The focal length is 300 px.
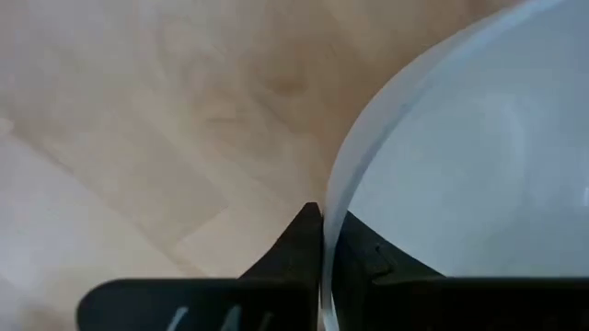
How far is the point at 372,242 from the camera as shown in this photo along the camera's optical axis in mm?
74

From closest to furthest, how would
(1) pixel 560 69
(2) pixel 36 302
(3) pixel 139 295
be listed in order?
(3) pixel 139 295
(1) pixel 560 69
(2) pixel 36 302

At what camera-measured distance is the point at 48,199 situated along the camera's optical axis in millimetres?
149

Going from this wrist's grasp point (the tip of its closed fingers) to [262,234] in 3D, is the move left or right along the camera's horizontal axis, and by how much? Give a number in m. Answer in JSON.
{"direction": "left", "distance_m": 0.029}

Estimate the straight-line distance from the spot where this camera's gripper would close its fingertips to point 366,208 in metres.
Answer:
0.025

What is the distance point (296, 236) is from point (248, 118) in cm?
7.5

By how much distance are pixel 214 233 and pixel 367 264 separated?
0.116 m

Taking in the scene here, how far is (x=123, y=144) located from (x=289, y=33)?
0.300 feet

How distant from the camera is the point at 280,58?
12.6 centimetres

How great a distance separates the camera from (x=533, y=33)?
0.102 meters

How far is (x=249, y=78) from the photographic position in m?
0.129

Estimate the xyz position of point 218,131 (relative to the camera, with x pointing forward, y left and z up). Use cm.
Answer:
(13.8, 3.6, 1.7)

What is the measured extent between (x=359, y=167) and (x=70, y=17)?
128 mm

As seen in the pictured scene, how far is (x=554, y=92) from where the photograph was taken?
0.119 metres

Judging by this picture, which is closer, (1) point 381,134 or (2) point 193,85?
(1) point 381,134

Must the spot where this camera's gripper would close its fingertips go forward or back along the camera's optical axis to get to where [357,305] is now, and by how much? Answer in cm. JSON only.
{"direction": "back", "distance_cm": 4.4}

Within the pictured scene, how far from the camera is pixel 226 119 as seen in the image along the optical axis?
13.6 cm

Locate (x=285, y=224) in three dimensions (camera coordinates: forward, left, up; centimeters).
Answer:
(16.1, 0.6, -3.1)

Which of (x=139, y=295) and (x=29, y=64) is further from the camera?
(x=29, y=64)

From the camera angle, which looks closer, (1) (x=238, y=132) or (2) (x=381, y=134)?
(2) (x=381, y=134)

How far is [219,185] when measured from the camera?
0.150 meters

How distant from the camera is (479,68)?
11.0 cm

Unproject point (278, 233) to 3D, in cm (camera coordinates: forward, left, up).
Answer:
(16.4, 1.0, -3.6)

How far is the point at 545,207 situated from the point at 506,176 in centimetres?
2.6

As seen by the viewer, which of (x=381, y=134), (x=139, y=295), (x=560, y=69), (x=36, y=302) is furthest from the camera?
(x=36, y=302)

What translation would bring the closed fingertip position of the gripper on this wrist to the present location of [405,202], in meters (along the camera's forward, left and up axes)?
(0.023, -0.038, 0.004)

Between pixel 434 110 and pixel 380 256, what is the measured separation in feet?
0.249
